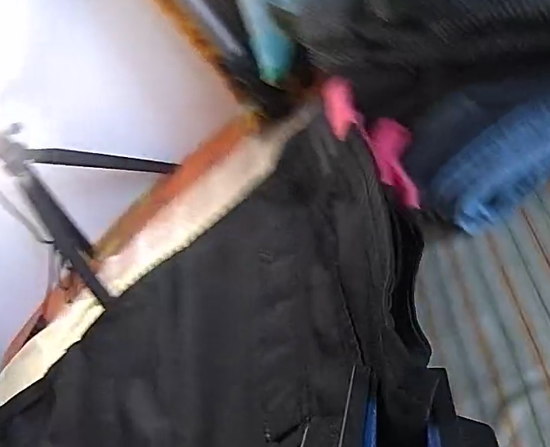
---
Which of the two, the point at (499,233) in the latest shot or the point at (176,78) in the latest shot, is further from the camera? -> the point at (176,78) in the latest shot
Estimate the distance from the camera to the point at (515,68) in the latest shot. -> 16.4 centimeters
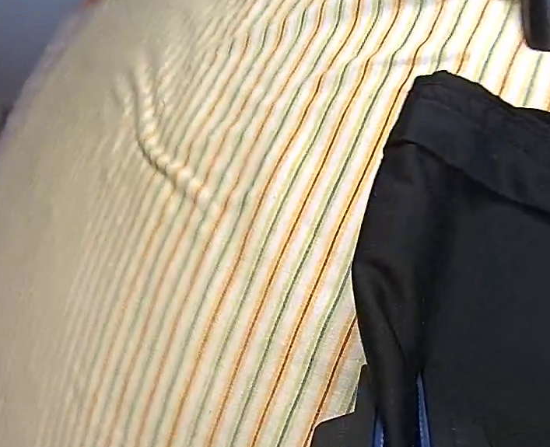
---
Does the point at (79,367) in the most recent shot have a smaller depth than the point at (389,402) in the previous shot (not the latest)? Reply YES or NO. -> NO
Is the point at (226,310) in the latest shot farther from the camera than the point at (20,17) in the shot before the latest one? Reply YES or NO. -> NO
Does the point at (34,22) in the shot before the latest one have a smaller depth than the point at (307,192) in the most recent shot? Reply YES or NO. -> NO
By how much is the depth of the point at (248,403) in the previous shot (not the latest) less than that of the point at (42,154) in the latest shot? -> 12.9 centimeters
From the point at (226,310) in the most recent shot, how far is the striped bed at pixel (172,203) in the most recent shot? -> 6.9 centimeters
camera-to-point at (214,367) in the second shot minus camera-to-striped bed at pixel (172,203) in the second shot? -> -4.6 centimeters
